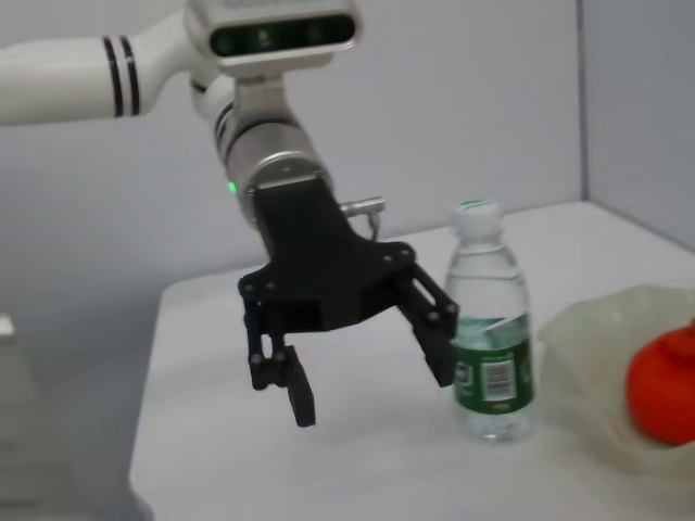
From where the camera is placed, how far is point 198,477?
49.3cm

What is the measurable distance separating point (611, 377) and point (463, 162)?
1.450 ft

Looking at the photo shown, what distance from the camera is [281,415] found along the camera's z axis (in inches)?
21.70

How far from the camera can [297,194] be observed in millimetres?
361

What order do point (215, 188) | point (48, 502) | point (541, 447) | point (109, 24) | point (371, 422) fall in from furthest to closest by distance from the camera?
point (48, 502), point (215, 188), point (109, 24), point (371, 422), point (541, 447)

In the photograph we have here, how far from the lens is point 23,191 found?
800 millimetres

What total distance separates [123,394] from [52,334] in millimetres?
128

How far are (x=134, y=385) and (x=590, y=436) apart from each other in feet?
2.173

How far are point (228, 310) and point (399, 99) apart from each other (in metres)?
0.342

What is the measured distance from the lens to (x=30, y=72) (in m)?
0.449

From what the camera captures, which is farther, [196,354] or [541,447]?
[196,354]

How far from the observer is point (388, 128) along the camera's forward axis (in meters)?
0.852

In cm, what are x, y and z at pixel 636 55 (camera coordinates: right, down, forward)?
(31.7, -23.3, 74.7)

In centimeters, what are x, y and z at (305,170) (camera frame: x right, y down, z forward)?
(-2.8, -5.2, 37.1)

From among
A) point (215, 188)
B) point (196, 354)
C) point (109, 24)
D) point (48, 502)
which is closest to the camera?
point (196, 354)

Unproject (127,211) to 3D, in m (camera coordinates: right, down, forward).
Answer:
(-0.286, -0.065, 0.832)

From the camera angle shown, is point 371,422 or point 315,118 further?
point 315,118

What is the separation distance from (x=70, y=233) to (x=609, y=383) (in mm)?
652

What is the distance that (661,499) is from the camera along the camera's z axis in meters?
0.410

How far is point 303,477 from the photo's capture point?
1.562 ft

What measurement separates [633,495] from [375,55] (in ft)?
1.915

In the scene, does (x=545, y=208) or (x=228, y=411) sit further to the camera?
(x=545, y=208)

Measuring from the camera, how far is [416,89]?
83.9 cm
